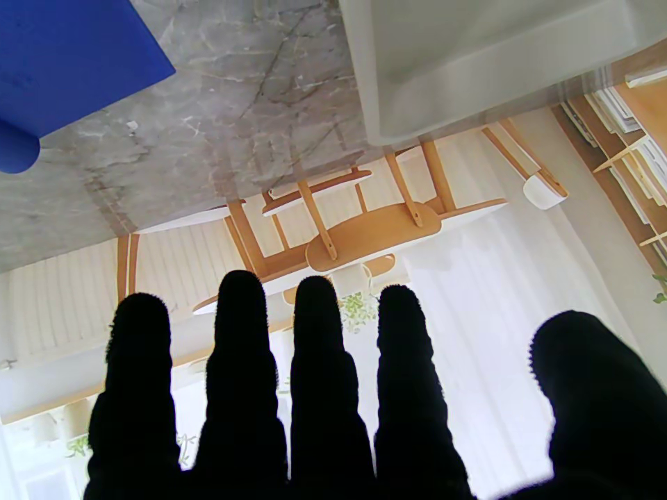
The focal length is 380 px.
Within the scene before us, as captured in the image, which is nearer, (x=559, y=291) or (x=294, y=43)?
(x=294, y=43)

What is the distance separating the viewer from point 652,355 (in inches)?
16.98

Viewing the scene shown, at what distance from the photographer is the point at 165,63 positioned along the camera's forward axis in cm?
18.5

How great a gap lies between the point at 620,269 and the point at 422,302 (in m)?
0.250

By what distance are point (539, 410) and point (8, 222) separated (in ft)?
1.812

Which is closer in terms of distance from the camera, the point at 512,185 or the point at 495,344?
the point at 495,344

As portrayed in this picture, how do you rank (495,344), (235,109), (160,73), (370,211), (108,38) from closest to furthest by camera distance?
(108,38) < (160,73) < (235,109) < (495,344) < (370,211)

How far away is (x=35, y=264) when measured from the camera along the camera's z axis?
455mm

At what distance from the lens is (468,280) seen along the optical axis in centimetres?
46.3

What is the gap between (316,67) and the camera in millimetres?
235

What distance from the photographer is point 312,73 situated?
0.242 m

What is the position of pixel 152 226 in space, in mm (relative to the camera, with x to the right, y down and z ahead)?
(-224, -29, 471)

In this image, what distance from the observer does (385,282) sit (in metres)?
0.465

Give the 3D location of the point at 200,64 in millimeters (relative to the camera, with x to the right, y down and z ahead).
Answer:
(-68, -96, 196)

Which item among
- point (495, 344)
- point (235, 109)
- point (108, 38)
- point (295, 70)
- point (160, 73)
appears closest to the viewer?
point (108, 38)

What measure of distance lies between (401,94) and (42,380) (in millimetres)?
479

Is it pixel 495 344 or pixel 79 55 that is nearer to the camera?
pixel 79 55

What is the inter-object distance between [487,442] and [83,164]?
46.0cm

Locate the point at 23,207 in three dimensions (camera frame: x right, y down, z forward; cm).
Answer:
(-24.1, -3.3, 29.5)

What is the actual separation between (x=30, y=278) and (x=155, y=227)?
154 mm

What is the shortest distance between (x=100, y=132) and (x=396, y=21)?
0.185 meters

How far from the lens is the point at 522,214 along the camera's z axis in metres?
0.488

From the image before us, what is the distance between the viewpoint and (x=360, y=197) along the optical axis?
19.94 inches
